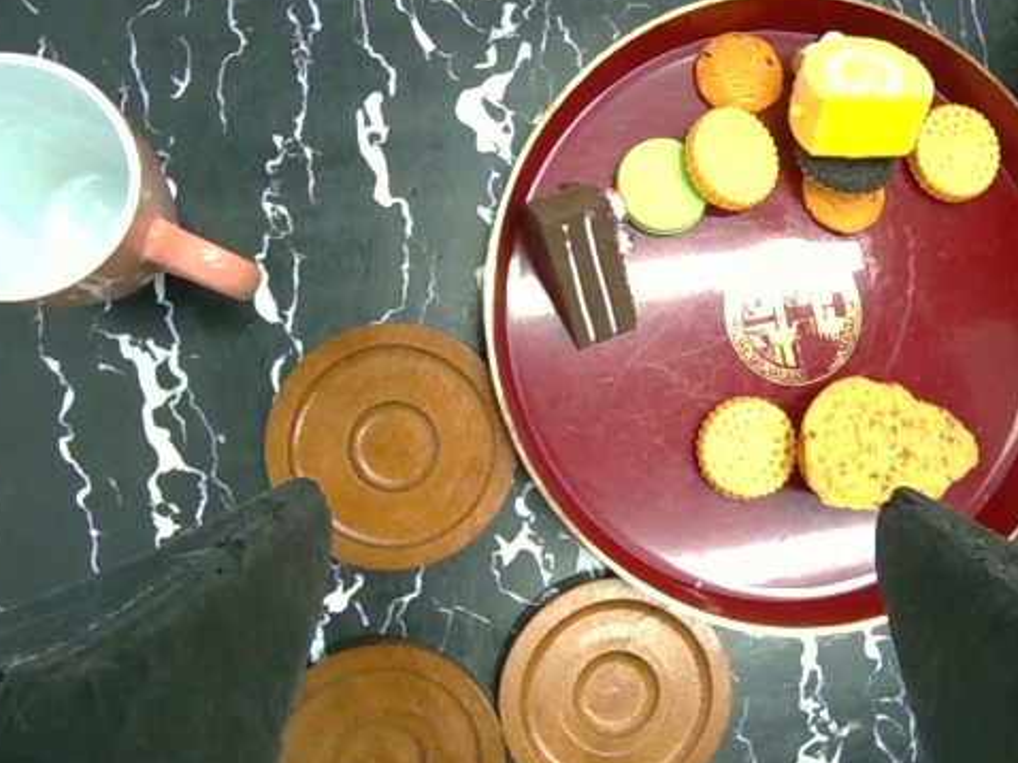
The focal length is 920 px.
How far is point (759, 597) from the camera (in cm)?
44.1
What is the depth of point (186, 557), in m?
0.107
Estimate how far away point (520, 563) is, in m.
0.428
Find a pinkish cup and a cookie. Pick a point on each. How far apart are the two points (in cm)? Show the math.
Pinkish cup: at (18, 199), depth ≈ 36.2 cm
Cookie: at (740, 65), depth ≈ 44.2 cm
Offset across the image ≈ 30.8 cm
Depth offset = 44.2 - 36.2 = 8.0 cm
Straight-line distance = sqrt(offset across the image^2 + depth offset^2) = sqrt(30.8^2 + 8.0^2) = 31.8 cm
